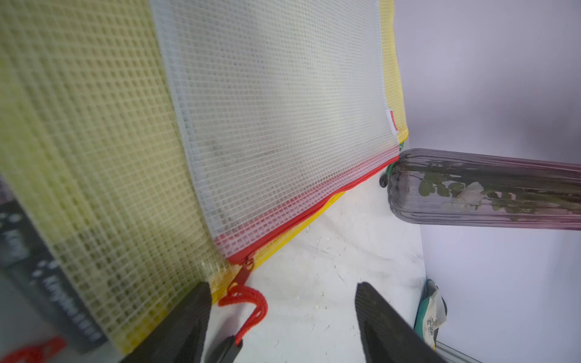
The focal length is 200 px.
The distance between the lens and point x=417, y=346 is 0.061 metres.
The camera depth at point x=276, y=254 is 0.139 metres.
In the real scene, point x=521, y=304 and point x=276, y=254 are separated by 0.639 metres, point to point.
The distance of point x=198, y=95 from point x=417, y=346 is about 0.116 metres.
